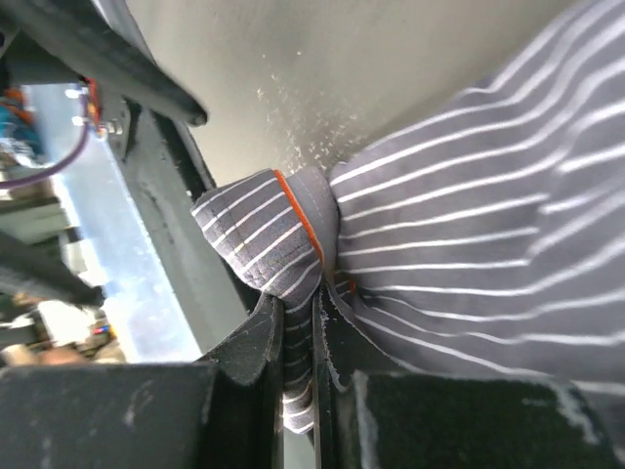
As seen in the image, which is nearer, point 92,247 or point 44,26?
point 44,26

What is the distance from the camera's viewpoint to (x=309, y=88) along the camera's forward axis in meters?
0.146

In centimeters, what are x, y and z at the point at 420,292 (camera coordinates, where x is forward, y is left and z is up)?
(11.1, -3.1, -1.6)

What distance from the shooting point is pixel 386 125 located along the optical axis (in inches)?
4.91

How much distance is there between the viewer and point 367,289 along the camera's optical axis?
126 millimetres

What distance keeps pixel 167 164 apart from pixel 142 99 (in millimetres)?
158

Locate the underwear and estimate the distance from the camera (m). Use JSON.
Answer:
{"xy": [469, 235], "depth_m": 0.097}

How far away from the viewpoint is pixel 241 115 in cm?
18.8

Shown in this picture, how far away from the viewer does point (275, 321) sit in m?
0.100

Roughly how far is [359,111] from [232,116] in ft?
0.287

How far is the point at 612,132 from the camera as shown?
0.251ft

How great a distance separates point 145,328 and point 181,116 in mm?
440

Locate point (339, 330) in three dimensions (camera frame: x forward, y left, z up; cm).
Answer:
(9.5, -0.7, -2.3)

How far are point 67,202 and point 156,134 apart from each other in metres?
0.532

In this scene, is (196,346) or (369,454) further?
(196,346)

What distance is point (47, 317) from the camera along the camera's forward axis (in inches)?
35.06

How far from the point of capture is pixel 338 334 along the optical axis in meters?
0.093

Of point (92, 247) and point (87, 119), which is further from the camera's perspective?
point (92, 247)
